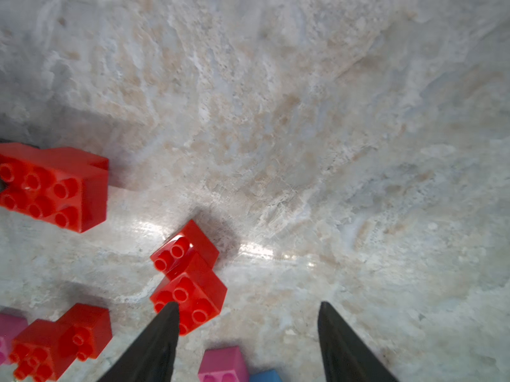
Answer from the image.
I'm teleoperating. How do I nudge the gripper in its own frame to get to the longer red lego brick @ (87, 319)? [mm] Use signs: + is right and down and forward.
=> -136, 79, 51
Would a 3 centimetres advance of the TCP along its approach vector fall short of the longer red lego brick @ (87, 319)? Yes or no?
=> Yes.
